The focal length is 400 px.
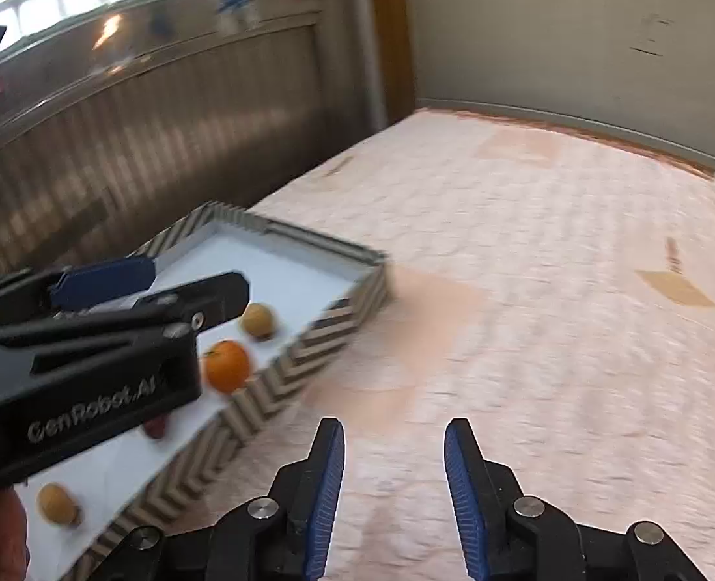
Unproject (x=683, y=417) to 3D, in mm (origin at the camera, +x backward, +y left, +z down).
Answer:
(-164, -186, 68)

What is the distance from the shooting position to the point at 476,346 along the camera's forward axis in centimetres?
23.4

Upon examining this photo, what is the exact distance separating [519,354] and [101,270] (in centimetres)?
22.6

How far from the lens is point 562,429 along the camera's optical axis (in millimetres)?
180

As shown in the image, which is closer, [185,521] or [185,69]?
[185,521]

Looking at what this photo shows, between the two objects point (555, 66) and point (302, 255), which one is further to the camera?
point (555, 66)

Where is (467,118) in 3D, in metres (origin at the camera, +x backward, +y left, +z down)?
(-0.599, -0.174, -0.287)

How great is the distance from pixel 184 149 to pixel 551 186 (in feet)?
1.497

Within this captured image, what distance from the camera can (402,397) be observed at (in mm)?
213

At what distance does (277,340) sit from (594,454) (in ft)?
0.667

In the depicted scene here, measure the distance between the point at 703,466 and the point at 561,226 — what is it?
239mm

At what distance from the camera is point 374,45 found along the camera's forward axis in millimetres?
669

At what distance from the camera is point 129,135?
41.0cm

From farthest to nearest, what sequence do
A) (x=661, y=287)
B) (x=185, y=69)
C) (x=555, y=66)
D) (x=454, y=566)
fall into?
(x=555, y=66) > (x=185, y=69) > (x=661, y=287) > (x=454, y=566)

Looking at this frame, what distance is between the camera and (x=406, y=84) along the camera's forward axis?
0.762m

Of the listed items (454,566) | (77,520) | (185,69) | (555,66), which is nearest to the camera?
(454,566)

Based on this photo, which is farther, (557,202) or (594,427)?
(557,202)

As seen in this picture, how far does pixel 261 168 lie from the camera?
605 mm

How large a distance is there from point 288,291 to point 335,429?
7.85 inches

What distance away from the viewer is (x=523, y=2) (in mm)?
544

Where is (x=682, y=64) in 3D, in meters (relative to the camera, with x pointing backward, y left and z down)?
(-0.426, -0.529, -0.407)

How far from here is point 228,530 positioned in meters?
0.066

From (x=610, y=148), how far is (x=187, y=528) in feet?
2.062
